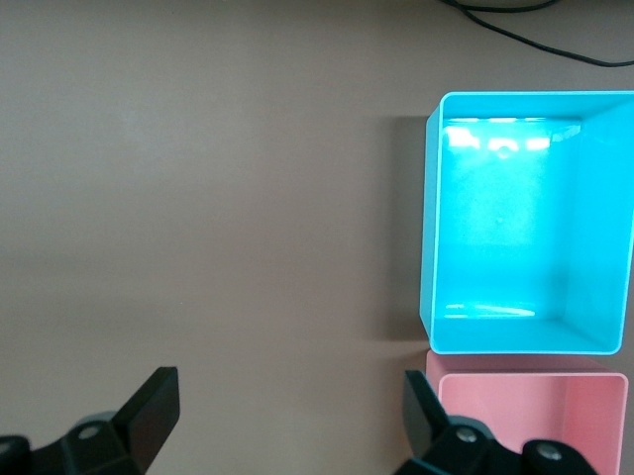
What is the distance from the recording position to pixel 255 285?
57.6 cm

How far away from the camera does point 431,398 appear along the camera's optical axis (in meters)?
0.124

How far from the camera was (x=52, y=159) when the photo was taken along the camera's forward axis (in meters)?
0.556

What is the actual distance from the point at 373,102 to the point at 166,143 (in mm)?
301

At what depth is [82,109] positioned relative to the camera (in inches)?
21.46

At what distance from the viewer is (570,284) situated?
0.557m

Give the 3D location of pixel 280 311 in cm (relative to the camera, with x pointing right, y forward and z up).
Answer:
(-5.8, 58.1, -10.9)

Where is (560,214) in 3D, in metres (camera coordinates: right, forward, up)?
(0.348, 0.550, 0.036)

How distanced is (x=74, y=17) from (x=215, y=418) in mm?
625

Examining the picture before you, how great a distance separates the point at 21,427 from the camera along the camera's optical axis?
617 mm

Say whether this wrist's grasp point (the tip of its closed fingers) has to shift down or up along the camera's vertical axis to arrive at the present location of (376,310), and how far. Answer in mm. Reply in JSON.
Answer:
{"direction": "down", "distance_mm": 48}

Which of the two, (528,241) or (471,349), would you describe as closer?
(471,349)

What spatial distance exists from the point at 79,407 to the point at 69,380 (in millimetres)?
47

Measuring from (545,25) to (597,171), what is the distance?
0.211 metres

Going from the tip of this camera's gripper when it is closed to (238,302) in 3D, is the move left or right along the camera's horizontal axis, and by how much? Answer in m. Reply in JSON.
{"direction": "left", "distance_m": 0.112}

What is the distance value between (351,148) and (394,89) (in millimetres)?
101

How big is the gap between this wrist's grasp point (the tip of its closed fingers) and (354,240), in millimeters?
409

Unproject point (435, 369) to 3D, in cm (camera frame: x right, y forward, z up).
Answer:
(15.9, 52.5, -18.0)

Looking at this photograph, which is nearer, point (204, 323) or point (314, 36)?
point (314, 36)

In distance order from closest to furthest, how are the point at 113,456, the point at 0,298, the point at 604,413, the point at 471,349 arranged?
the point at 113,456
the point at 471,349
the point at 604,413
the point at 0,298

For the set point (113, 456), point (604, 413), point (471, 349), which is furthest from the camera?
point (604, 413)

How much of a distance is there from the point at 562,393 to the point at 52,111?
2.854 feet

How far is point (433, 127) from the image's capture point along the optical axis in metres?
0.484

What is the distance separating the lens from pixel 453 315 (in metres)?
0.576

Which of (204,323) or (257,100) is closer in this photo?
(257,100)

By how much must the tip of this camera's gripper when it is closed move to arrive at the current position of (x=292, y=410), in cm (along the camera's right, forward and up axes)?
(-3.1, 43.9, -21.1)

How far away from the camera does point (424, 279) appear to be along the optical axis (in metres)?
0.533
